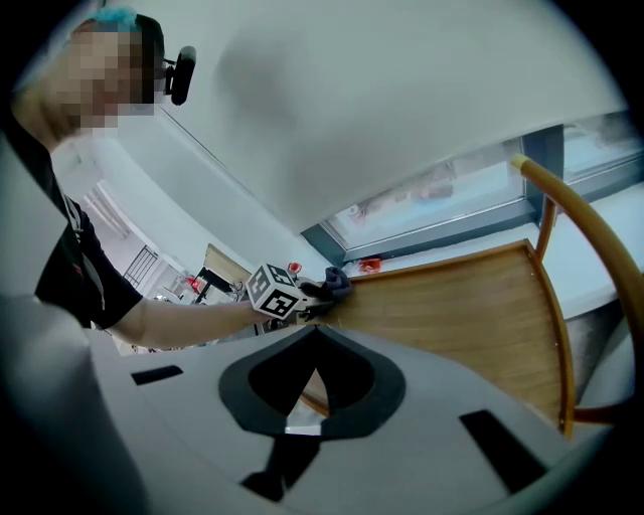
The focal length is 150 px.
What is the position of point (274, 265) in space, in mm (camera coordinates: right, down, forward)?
(-185, 49, 589)

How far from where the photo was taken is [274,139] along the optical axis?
1.159ft

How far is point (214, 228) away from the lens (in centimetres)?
46.0

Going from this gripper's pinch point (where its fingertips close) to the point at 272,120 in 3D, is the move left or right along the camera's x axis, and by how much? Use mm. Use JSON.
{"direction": "left", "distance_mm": 118}

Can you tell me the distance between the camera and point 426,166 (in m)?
0.274

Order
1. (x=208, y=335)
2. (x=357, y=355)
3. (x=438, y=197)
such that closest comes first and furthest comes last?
1. (x=357, y=355)
2. (x=208, y=335)
3. (x=438, y=197)

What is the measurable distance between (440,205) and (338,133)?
21.19 inches

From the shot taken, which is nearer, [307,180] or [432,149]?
[432,149]

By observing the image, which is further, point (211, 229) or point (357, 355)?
point (211, 229)

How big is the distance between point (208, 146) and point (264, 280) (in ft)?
1.875

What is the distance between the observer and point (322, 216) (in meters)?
0.518

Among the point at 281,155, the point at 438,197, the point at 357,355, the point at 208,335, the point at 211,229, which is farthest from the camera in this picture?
the point at 438,197

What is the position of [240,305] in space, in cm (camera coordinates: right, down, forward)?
(-15.7, 10.4, 27.1)

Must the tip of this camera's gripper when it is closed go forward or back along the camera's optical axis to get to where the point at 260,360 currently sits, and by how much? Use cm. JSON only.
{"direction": "back", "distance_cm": 4.7}

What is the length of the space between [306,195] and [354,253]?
452 mm

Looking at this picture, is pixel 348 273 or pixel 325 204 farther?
pixel 348 273

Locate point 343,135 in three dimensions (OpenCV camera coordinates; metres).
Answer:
(0.052, -0.268, 0.295)

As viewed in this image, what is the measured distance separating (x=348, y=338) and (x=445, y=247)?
0.630m

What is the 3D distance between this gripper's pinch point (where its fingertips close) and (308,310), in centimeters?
23.2

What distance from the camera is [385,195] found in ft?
2.574

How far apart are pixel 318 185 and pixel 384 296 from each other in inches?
13.67

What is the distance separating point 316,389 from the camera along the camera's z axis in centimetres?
24.1

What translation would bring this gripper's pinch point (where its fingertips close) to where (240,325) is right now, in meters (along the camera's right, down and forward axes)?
(-0.148, 0.088, 0.154)

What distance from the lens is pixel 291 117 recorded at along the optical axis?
0.294 m

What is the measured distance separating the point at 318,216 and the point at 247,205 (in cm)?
29.0

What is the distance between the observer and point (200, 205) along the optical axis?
1.427 feet

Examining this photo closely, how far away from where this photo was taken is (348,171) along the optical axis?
362 mm
